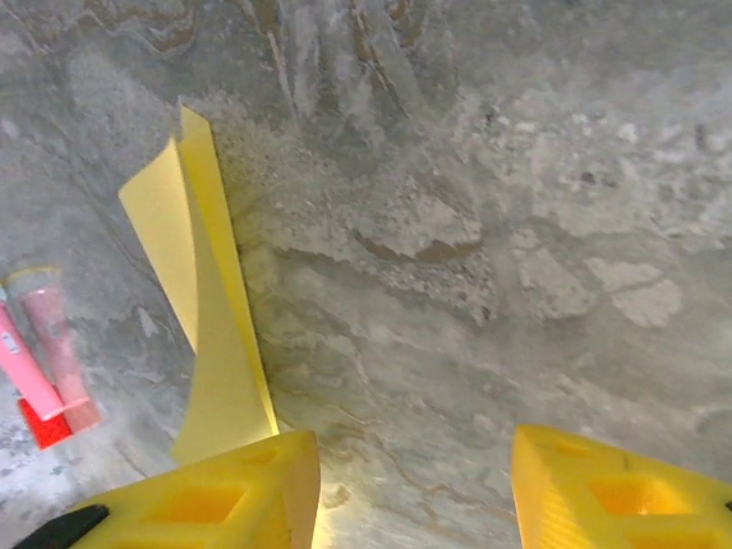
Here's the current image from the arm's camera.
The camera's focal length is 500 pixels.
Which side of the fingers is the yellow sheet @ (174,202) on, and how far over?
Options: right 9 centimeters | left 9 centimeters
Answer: left 9 centimeters
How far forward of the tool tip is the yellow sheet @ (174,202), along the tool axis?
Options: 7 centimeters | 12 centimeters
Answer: 12 centimeters
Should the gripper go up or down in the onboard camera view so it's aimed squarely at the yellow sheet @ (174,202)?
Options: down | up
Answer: up
